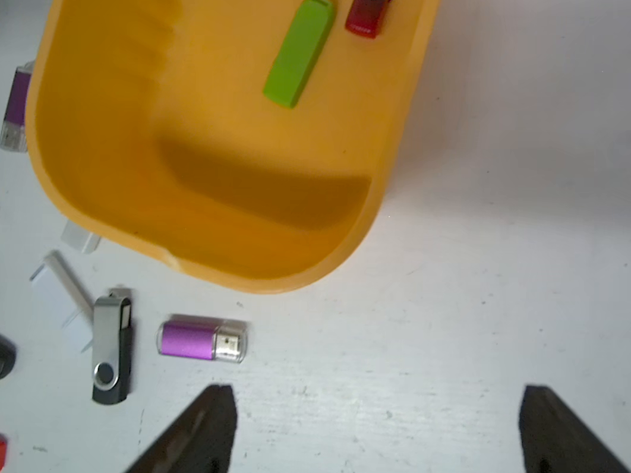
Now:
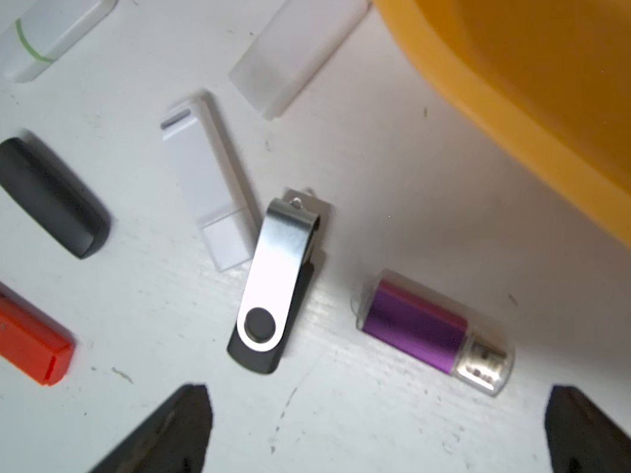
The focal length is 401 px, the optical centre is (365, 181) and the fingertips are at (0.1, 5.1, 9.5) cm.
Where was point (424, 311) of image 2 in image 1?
[190, 329]
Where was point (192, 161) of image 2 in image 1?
[51, 293]
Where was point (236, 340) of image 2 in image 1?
[95, 389]
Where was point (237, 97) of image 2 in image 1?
[68, 248]
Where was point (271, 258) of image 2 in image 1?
[102, 331]
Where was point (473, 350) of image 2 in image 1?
[220, 340]
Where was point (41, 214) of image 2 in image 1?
out of view
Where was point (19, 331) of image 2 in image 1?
out of view
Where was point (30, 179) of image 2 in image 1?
out of view
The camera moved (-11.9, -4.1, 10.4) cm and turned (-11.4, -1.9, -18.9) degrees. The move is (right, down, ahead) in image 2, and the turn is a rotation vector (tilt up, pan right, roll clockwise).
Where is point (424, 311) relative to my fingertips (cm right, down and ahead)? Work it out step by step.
In image 1: (190, 329)
Lens distortion: small
With the camera's turn undone = (190, 329) rotated by (11.4, 1.9, 18.9) degrees = (188, 185)
Parallax in x = 188 − 424 = -236 px
Pixels from centre = 188 − 365 = -177 px
Depth = (focal length × move right − pixels from centre × move ahead) / parallax = (401 × (-11.9) − (-177) × 10.4) / (-236) = (-4771.9 − (-1840.8)) / (-236) = -2931.1 / (-236) = 12.4 cm
Right of the camera ≈ 1.9 cm
Down from the camera ≈ 3.8 cm
From the fingertips = (right, down, depth) − fingertips = (1.9, 3.8, 12.4) − (0.1, 5.1, 9.5) = (1.8, -1.3, 2.9) cm
If I closed now, would that point be between the fingertips? no
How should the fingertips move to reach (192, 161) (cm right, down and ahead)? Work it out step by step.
In image 1: (51, 293)
Lens distortion: small
With the camera's turn undone = (51, 293) rotated by (11.4, 1.9, 18.9) degrees = (69, 110)
Parallax in x = 69 − 192 = -123 px
Pixels from centre = 69 − 365 = -296 px
Depth = (focal length × move right − pixels from centre × move ahead) / parallax = (401 × (-11.9) − (-296) × 10.4) / (-123) = (-4771.9 − (-3078.4)) / (-123) = -1693.5 / (-123) = 13.8 cm
Right of the camera = (x − centre x) × depth / focal length = (192 − 365) × 13.8 / 401 = -6.0 cm
Down from the camera = (y − centre y) × depth / focal length = (161 − 181) × 13.8 / 401 = -0.7 cm
From the fingertips = (right, down, depth) − fingertips = (-6.0, -0.7, 13.8) − (0.1, 5.1, 9.5) = (-6.1, -5.8, 4.3) cm
If I closed now, would that point be between the fingertips? no
